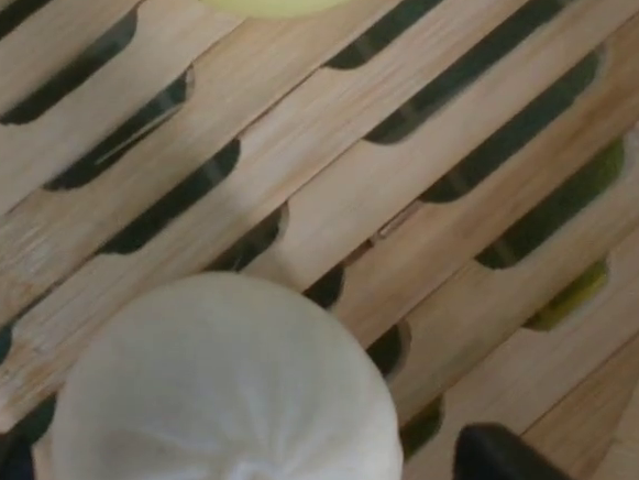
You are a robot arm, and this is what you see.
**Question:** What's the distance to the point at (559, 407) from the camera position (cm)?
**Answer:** 17.7

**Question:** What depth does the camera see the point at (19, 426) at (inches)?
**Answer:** 6.5

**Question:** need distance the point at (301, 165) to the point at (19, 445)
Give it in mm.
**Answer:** 83

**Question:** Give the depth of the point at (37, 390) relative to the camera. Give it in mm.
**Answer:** 166

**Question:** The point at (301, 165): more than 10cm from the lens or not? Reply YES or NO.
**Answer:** YES

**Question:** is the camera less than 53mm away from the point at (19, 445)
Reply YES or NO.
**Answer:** NO

